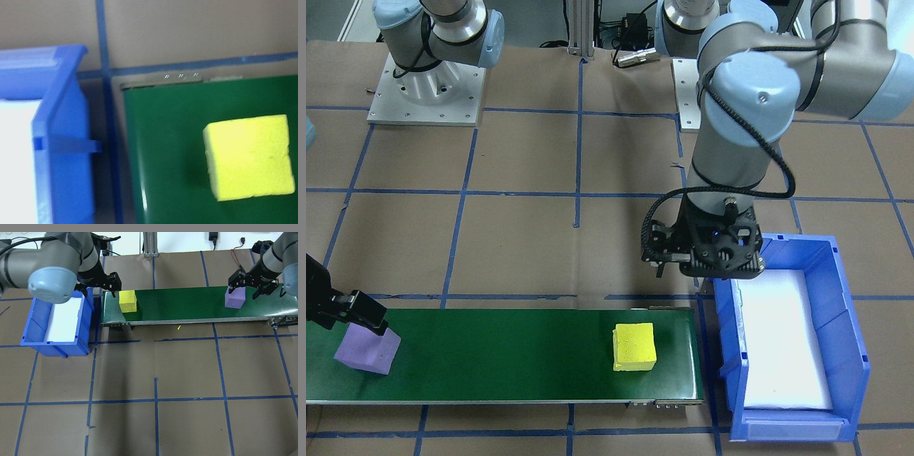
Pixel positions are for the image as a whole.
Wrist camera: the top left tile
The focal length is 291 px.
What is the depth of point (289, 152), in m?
0.278
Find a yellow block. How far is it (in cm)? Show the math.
Position in the image: (250, 157)
Endpoints: (206, 163), (288, 153)
Span in the image = √((288 - 206)² + (163 - 153)²) = 83 px
Actual span ≈ 7.3 cm
Depth = focal length · actual span / span in the image = 291 · 7.3 / 83 = 25.6 cm
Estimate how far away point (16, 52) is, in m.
0.301
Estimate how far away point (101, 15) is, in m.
0.352
